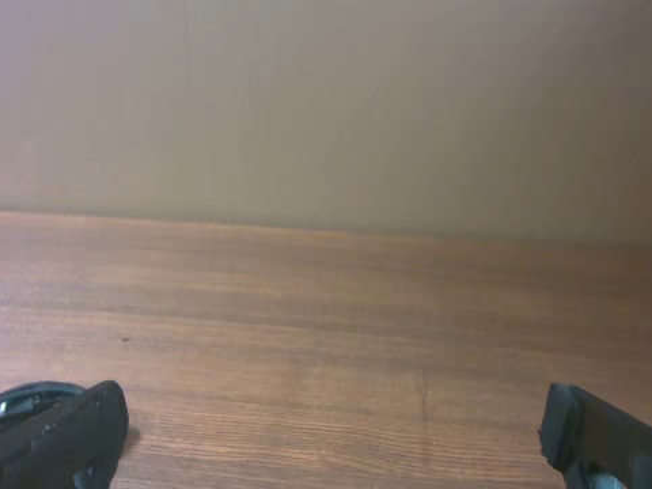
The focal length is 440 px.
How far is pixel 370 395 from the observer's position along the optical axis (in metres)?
0.347

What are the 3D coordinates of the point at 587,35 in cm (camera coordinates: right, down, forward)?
(31.4, -25.0, 51.2)

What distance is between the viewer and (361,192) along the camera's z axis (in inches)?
24.42

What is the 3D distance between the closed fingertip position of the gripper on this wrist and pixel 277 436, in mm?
240

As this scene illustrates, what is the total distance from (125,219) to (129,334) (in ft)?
0.951

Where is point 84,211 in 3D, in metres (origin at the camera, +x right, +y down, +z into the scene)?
(-0.359, -0.050, 0.666)

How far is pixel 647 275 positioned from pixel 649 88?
233 mm

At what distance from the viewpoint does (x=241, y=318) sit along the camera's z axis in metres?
0.437

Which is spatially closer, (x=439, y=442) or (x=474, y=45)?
(x=439, y=442)

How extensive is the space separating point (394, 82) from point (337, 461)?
0.444m

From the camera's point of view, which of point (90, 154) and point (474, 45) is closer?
point (474, 45)

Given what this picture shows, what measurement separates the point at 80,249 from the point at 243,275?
0.220 metres

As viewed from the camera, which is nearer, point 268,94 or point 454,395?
point 454,395

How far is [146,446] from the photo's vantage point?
0.987 feet

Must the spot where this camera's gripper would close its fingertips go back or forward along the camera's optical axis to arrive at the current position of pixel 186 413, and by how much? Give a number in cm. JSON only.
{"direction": "forward", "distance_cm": 23.2}

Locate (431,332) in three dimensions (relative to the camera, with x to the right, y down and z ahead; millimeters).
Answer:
(102, 85, 423)

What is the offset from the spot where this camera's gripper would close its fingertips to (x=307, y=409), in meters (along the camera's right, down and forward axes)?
(-0.017, 0.090, 0.238)

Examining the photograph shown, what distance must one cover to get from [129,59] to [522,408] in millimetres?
591

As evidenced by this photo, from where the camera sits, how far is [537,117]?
1.828ft

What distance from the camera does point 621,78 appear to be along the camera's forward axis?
52.8cm

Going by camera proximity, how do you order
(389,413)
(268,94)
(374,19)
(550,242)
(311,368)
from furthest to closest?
(550,242) > (268,94) > (374,19) > (311,368) > (389,413)

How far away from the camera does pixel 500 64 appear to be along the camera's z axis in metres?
0.534

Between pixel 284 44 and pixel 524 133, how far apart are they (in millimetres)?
330

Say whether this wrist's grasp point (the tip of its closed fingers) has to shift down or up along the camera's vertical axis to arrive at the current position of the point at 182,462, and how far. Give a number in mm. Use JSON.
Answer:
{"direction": "down", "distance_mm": 108}

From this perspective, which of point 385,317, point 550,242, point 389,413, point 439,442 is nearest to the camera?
point 439,442

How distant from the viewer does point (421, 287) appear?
1.641 ft

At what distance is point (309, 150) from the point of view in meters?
0.600
